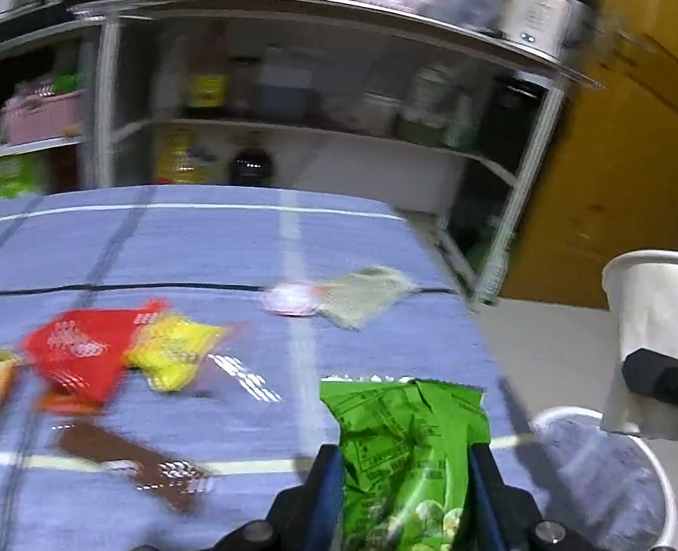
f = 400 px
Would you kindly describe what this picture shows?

A dark two-fingered gripper is at a green packet by the edge of a blue-covered table scattered with colourful wrappers, with a white-rimmed bin to the right and shelves behind.

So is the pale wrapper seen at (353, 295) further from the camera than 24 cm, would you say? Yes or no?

Yes.

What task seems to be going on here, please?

Clearing wrappers off a table

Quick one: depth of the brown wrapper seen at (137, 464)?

16.5 cm.

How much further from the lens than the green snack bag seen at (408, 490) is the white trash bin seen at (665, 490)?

24.7 cm.

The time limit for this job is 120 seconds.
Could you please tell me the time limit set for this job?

The time limit for this job is 120 seconds.

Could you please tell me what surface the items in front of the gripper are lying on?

They are on a table covered with a blue cloth that has a pattern of lines.

